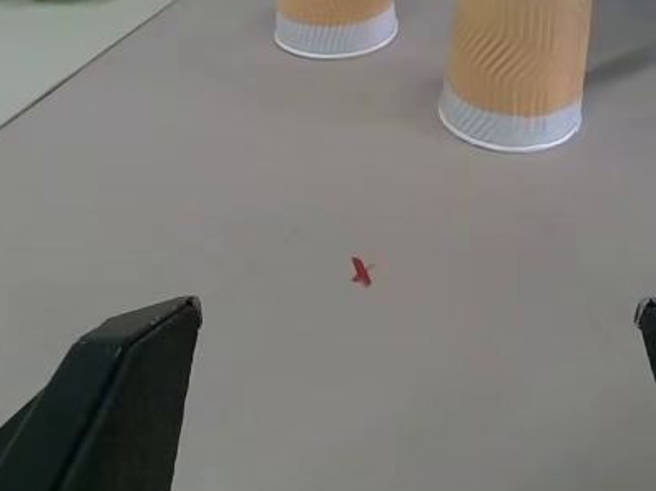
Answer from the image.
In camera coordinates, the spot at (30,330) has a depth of 248 millimeters.
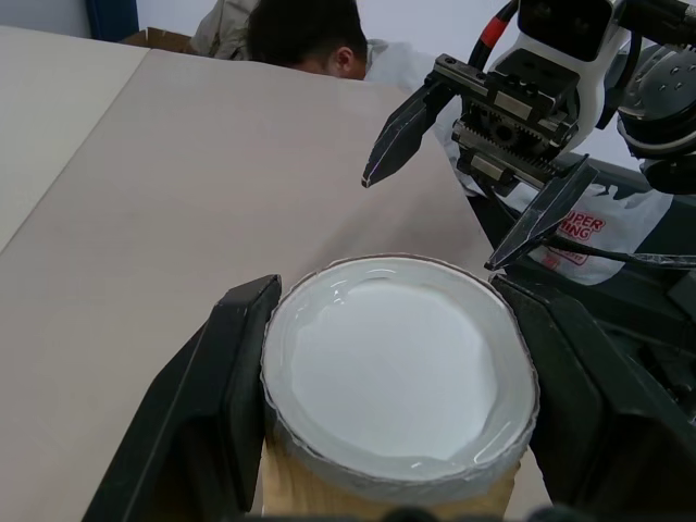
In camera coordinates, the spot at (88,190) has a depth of 339 millimeters.
